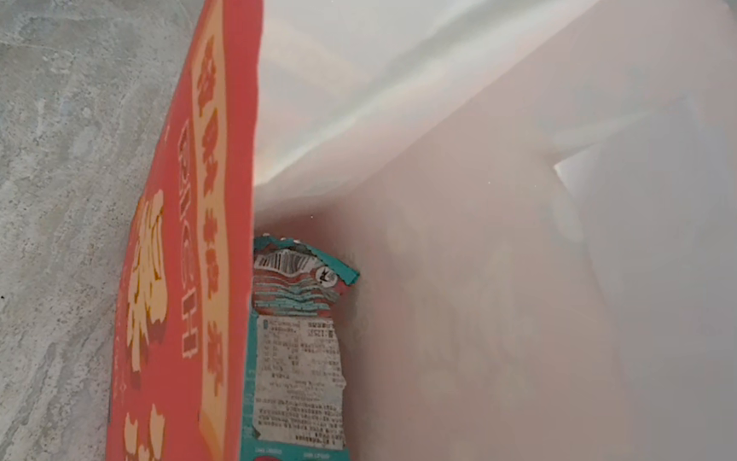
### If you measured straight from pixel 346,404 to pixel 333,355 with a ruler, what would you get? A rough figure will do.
Around 4 centimetres.

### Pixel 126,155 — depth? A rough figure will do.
Around 35 centimetres.

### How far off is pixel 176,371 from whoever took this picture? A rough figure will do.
Around 11 centimetres.

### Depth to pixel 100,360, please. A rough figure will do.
Around 31 centimetres.

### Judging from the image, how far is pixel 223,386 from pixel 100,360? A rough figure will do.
Around 26 centimetres.

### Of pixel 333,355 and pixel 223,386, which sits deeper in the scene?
Pixel 333,355.

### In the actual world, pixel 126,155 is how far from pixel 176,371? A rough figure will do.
Around 27 centimetres.

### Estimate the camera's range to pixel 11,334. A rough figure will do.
Around 29 centimetres.

